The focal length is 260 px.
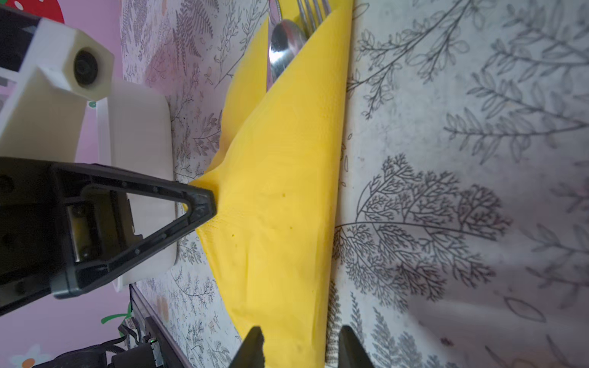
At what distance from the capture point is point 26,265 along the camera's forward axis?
0.122 m

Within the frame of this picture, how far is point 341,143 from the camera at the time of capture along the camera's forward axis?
0.122 meters

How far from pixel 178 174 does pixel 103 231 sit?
0.179 m

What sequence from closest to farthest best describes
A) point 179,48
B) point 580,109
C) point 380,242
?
point 580,109 < point 380,242 < point 179,48

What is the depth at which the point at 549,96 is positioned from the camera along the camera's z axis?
69 mm

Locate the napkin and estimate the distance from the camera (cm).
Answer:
(284, 210), 13.4 cm

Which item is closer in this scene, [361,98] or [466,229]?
[466,229]

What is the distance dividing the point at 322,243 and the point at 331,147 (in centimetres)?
4.3

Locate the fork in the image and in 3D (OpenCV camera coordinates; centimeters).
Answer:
[309, 16], at (0.8, -7.8, 13.2)

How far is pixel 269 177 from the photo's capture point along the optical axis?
0.136m

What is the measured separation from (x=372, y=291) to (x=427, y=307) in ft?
0.079

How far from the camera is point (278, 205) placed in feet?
0.443

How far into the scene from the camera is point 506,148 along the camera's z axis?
2.98 inches

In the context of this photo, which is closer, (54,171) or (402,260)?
(402,260)

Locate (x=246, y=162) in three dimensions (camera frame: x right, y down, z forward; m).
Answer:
(-0.026, -0.011, 0.142)

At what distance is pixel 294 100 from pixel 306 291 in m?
0.089

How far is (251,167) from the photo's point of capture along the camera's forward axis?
14.1 cm

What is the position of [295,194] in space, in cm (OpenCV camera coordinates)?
(0.1, 0.5, 12.9)

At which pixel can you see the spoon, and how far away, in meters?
(284, 48), 0.124 meters

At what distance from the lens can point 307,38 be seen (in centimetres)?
13.3
